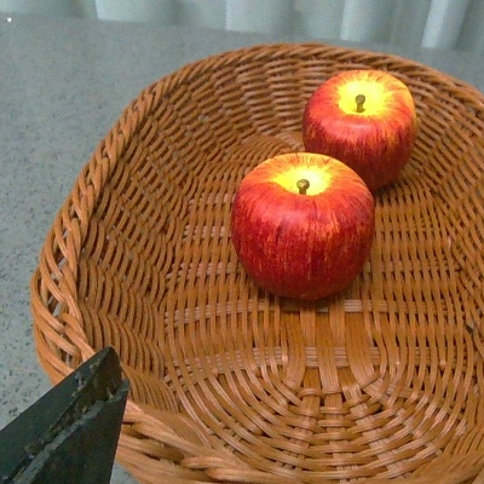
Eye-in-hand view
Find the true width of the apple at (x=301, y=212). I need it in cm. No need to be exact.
7 cm.
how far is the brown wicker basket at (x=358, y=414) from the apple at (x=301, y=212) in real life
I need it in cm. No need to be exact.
9 cm.
